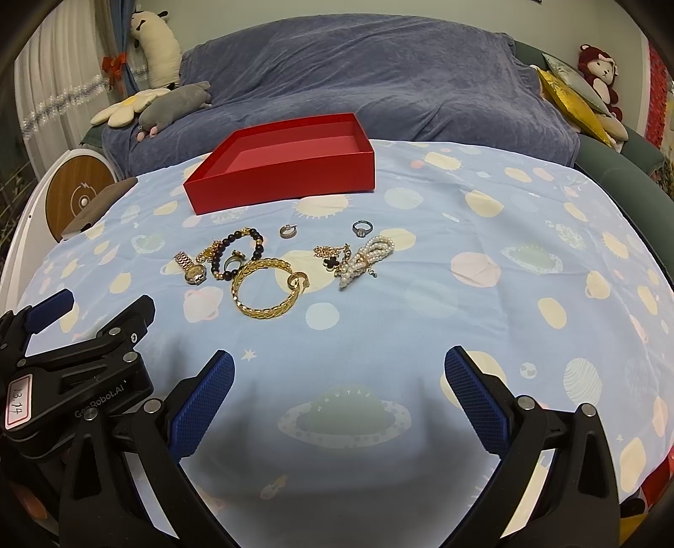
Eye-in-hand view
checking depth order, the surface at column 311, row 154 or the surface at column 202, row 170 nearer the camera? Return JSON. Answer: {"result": "surface at column 202, row 170"}
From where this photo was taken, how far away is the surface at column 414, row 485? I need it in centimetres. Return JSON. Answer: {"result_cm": 10.2}
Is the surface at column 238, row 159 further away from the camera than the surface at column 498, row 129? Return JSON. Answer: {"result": false}
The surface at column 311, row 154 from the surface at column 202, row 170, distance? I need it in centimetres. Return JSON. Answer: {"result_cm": 18.3}
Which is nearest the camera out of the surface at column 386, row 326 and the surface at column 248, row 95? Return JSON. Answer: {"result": "surface at column 386, row 326"}
